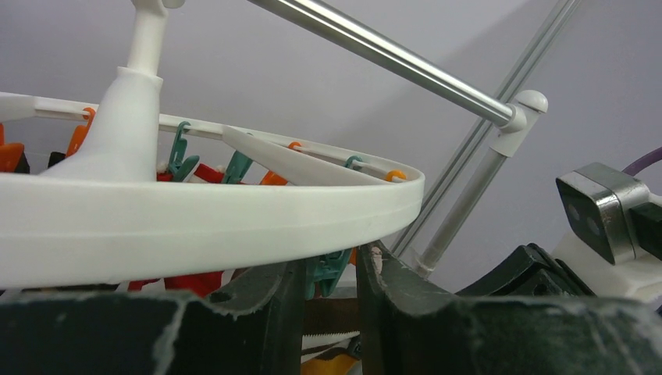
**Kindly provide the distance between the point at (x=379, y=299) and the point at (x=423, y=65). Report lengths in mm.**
226 mm

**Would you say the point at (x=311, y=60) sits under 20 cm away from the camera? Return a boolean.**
False

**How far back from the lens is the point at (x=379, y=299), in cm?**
7.4 cm

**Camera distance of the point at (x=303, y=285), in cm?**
11.6 cm

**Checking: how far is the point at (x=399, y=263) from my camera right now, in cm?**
9.7 cm

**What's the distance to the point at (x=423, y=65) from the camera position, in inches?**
10.1 in

